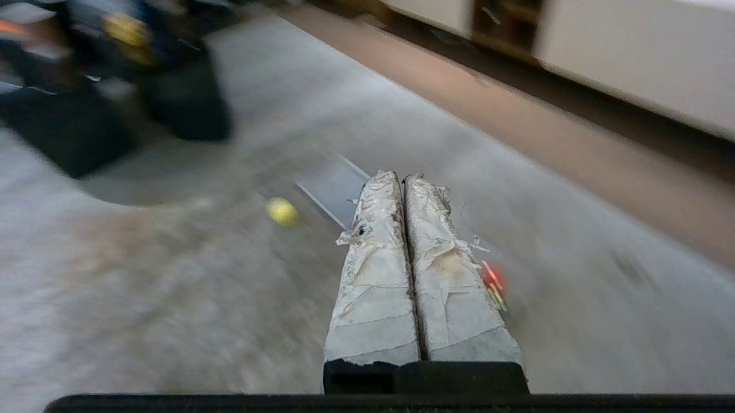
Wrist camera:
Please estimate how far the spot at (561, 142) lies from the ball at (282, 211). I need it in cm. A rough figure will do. ~92 cm
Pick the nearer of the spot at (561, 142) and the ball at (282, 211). The ball at (282, 211)
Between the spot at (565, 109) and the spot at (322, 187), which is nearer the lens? The spot at (322, 187)
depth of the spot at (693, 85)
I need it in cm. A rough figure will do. ~103 cm
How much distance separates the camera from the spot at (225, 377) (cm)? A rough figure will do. ~76 cm
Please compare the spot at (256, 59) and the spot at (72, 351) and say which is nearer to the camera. The spot at (72, 351)
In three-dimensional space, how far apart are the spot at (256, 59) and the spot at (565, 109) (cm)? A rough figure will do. ~141 cm
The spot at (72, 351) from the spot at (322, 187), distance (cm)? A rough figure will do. ~72 cm
